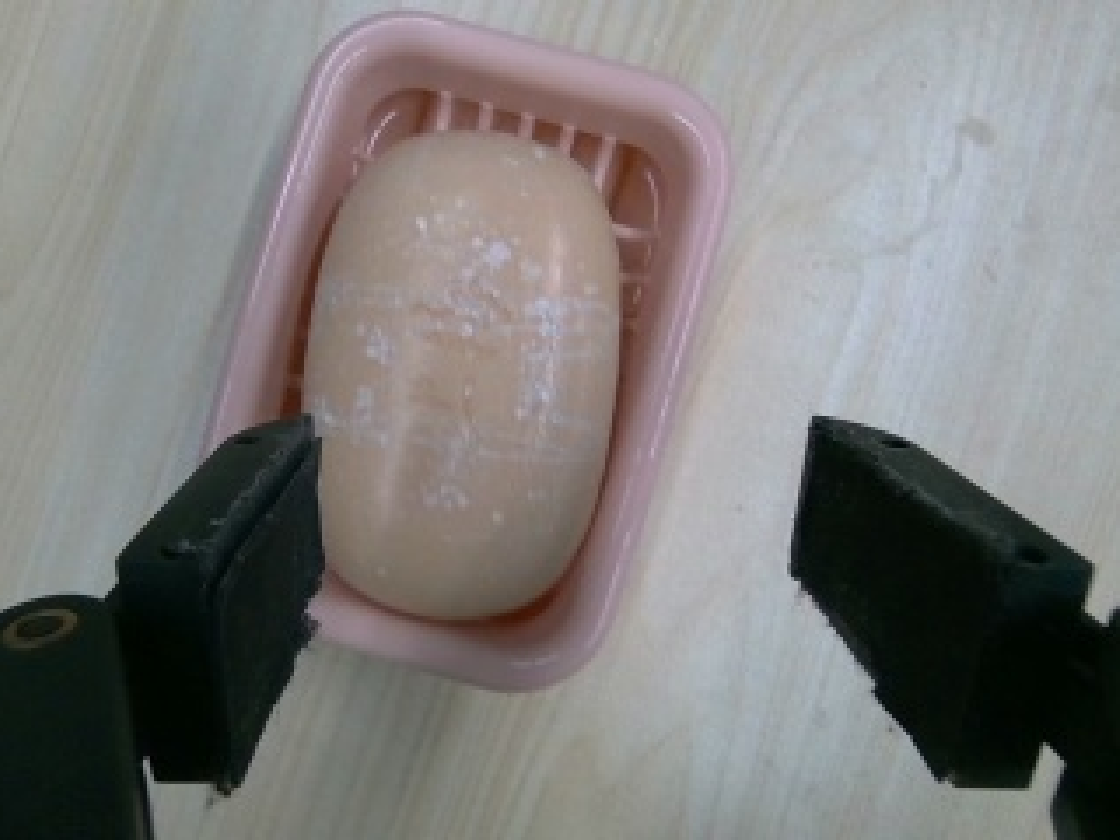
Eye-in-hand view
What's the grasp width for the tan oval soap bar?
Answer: 56 millimetres
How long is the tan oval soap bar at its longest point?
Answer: 89 millimetres
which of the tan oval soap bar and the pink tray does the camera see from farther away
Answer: The pink tray
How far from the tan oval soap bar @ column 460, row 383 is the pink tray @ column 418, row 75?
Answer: 67 millimetres
